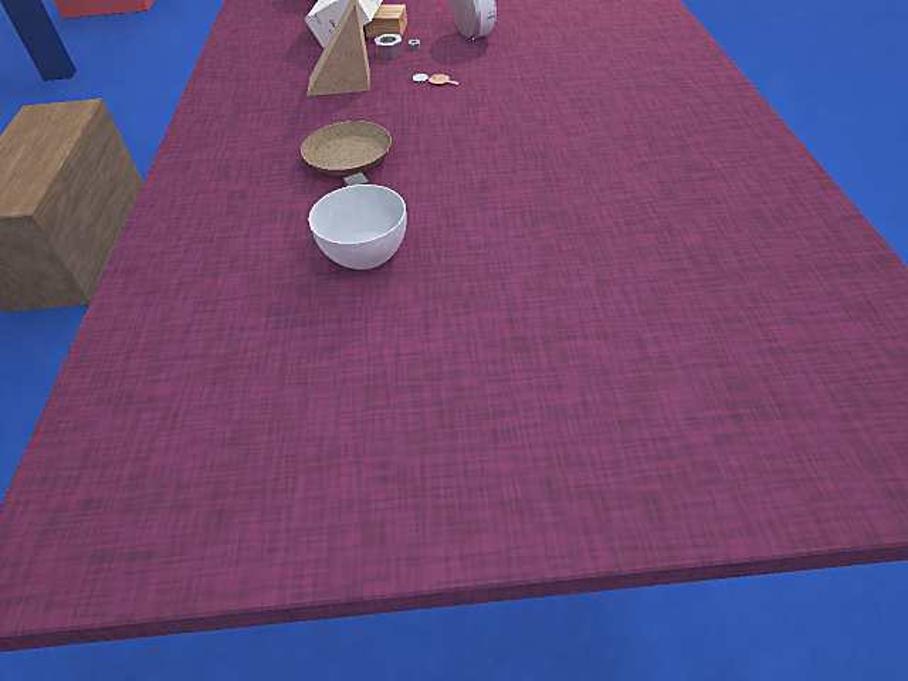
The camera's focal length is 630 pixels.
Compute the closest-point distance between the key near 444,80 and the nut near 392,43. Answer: 9.2 cm
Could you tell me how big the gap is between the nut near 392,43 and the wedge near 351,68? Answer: 4.4 cm
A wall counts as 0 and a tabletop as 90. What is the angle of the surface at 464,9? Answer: 0 degrees
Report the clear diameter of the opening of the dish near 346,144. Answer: 10.5 cm
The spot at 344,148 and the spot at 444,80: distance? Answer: 20.6 cm
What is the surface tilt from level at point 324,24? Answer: 90 degrees
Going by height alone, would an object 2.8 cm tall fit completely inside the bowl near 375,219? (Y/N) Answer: Y
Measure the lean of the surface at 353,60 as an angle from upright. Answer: 0 degrees
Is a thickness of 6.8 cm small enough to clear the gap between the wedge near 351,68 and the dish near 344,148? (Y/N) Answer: Y
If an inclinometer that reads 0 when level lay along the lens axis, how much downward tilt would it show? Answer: 48 degrees
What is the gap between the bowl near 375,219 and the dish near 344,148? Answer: 8.4 cm
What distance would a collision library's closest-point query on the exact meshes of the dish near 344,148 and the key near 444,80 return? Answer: 14.8 cm
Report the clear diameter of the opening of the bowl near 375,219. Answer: 9.1 cm
